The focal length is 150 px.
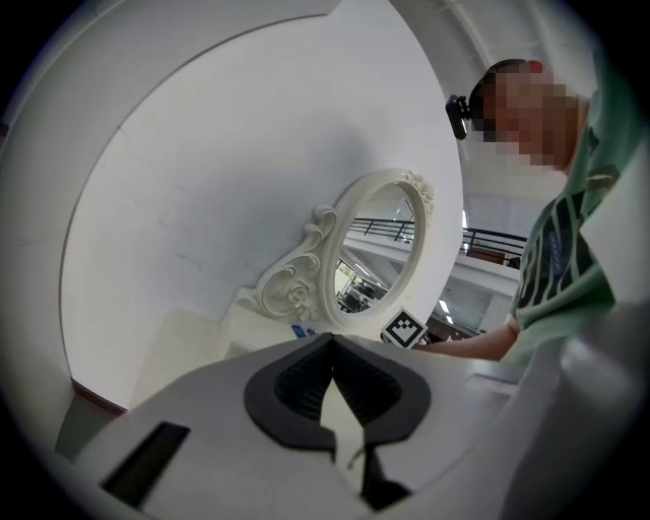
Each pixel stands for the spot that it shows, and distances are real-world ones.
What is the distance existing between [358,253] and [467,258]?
10.753 feet

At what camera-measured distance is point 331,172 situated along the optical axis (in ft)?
1.307

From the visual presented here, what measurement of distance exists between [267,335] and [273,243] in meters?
0.218

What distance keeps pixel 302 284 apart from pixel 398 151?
0.618 meters

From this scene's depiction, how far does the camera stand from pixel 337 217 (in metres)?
0.402

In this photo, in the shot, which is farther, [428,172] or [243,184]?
[428,172]

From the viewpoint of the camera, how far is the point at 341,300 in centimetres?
54.2

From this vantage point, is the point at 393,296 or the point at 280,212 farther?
the point at 393,296

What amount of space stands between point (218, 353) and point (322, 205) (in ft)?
1.429

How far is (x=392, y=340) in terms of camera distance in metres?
0.251

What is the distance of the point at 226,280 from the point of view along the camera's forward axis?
33.2 centimetres

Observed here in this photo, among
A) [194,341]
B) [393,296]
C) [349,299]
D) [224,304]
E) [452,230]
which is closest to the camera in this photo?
[194,341]

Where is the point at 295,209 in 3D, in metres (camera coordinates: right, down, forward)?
(-0.083, -0.127, 0.376)

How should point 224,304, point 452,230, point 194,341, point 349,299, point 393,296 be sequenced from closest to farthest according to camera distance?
point 194,341 → point 224,304 → point 349,299 → point 393,296 → point 452,230

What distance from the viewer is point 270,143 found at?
0.306 m

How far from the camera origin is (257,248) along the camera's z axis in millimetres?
353

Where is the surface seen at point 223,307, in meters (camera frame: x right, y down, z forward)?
(-0.264, 0.122, 0.339)

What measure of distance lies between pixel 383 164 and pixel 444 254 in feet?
2.868

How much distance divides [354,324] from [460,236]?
1.420m

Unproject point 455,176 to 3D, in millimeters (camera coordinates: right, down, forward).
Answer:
(967, -632, 875)

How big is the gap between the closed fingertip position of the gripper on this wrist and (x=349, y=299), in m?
0.482

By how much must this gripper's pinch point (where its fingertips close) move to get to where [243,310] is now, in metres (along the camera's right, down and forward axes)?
(-0.206, 0.066, 0.216)

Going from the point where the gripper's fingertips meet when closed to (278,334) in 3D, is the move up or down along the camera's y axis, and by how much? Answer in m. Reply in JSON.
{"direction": "down", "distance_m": 0.125}

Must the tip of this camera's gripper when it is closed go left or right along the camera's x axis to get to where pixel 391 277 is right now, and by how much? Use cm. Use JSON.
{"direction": "right", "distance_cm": 29.5}

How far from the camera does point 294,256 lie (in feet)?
1.232

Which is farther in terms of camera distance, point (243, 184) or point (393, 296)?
point (393, 296)

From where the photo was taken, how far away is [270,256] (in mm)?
373
